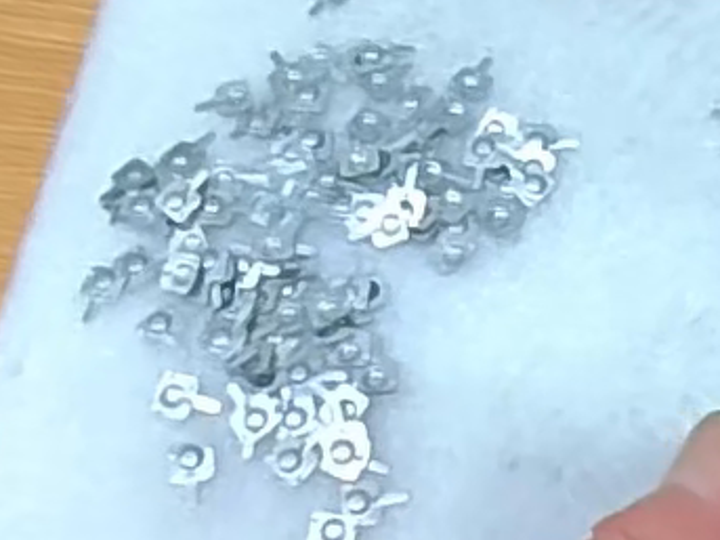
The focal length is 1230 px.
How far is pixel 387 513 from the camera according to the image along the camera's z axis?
263 mm

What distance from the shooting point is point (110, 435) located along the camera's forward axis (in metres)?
0.278

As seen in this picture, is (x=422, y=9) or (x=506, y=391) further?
(x=422, y=9)

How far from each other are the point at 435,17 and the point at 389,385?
104 mm

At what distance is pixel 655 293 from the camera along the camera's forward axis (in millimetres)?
279

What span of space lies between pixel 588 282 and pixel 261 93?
9.8cm

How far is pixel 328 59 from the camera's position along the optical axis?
1.048 ft

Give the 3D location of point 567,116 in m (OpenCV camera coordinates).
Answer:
(0.052, -0.038, 0.303)

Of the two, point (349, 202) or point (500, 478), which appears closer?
point (500, 478)

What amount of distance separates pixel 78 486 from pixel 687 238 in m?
0.147

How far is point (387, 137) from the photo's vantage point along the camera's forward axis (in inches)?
11.99

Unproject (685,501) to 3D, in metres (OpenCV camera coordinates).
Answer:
(0.050, 0.035, 0.186)

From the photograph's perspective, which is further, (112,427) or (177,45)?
(177,45)

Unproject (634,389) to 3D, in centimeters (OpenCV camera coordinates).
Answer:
(6.1, 2.7, 27.0)

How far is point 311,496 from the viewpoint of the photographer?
0.875ft

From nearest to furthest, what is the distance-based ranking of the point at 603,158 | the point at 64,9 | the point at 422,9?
the point at 603,158 → the point at 422,9 → the point at 64,9

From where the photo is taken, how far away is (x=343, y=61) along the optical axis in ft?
1.047

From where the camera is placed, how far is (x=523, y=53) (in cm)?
31.4

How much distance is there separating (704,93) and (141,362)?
0.150 m

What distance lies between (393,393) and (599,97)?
93mm

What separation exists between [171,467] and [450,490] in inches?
2.38

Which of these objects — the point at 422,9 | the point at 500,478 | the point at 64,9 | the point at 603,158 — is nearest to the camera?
the point at 500,478

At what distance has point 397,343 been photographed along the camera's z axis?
280 millimetres
